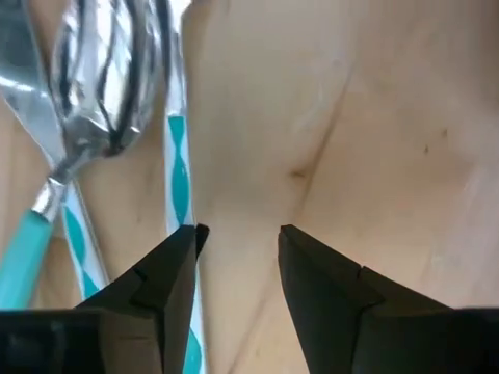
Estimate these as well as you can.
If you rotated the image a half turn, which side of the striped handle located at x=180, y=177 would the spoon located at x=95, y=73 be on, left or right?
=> right
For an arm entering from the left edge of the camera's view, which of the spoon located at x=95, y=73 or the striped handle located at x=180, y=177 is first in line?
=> the spoon
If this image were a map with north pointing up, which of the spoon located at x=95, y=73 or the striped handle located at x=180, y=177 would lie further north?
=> the spoon
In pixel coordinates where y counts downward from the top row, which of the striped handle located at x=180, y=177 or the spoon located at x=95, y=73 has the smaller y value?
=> the spoon
